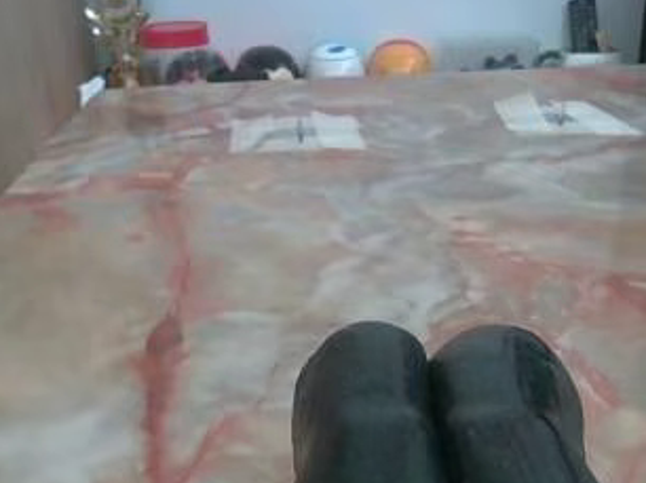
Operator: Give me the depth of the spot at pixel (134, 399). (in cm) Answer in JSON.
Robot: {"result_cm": 33.1}
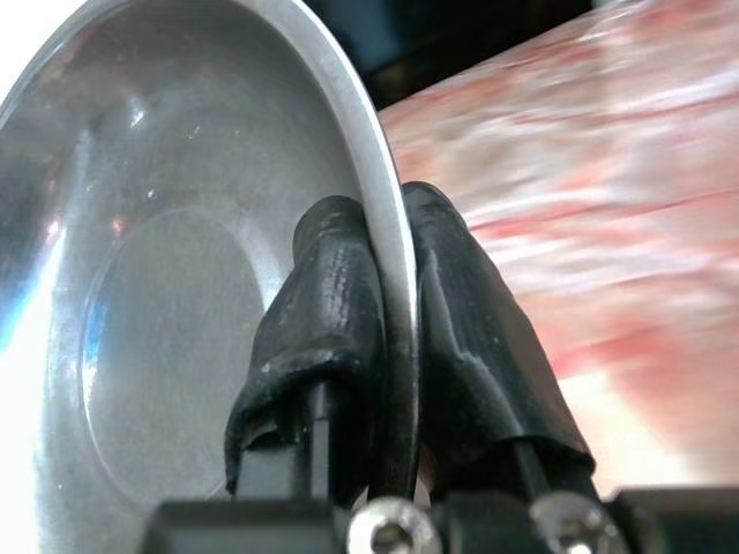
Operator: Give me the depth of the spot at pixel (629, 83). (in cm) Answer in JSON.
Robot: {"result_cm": 42.3}
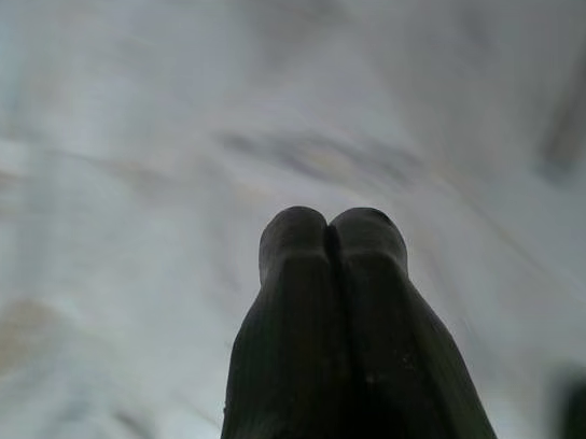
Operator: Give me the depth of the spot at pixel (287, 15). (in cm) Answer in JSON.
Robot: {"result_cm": 83.8}
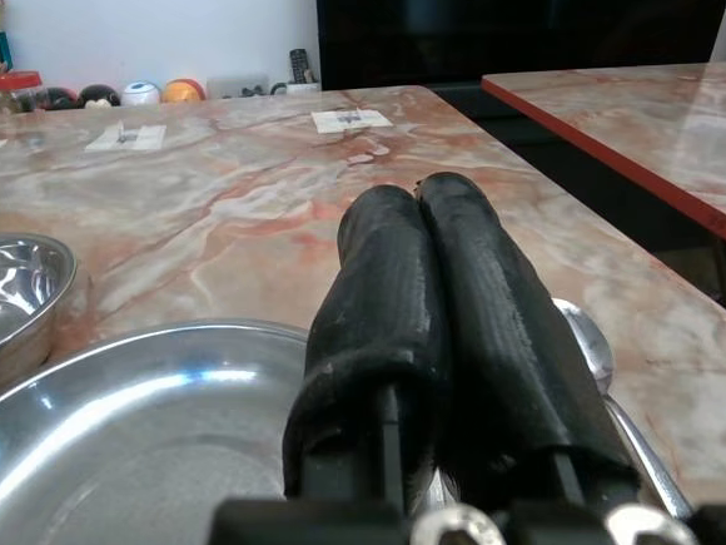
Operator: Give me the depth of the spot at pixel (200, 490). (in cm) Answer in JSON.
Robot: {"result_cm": 20.0}
